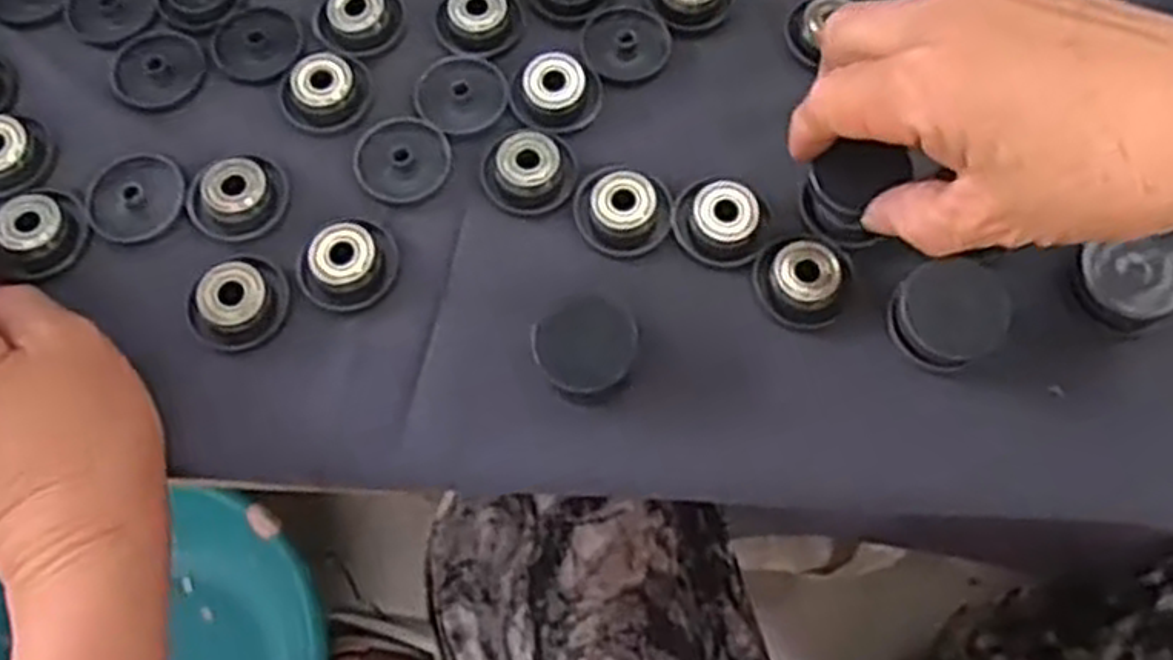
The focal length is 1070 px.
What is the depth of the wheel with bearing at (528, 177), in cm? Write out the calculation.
Edge pixels: (482, 171), (575, 171)
Real size ≈ 3.3 cm
Size in the image = 575 - 482 = 93 px
Distance = focal length · real size / size in the image = 1070 · 3.3 / 93 = 38.0 cm
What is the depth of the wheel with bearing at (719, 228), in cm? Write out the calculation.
Edge pixels: (672, 223), (765, 223)
Real size ≈ 3.2 cm
Size in the image = 765 - 672 = 93 px
Distance = focal length · real size / size in the image = 1070 · 3.2 / 93 = 36.8 cm
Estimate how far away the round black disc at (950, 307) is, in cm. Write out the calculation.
Edge pixels: (889, 313), (1012, 313)
Real size ≈ 4.0 cm
Size in the image = 1012 - 889 = 123 px
Distance = focal length · real size / size in the image = 1070 · 4.0 / 123 = 34.8 cm
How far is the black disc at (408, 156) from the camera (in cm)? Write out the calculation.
Edge pixels: (352, 161), (451, 161)
Real size ≈ 3.5 cm
Size in the image = 451 - 352 = 99 px
Distance = focal length · real size / size in the image = 1070 · 3.5 / 99 = 37.8 cm
